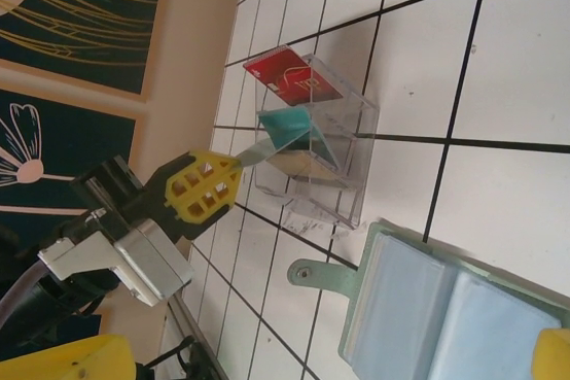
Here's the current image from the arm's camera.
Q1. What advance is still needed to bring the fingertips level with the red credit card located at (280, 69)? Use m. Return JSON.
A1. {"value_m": 0.254}

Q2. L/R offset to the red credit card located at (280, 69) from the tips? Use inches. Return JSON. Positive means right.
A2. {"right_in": -1.4}

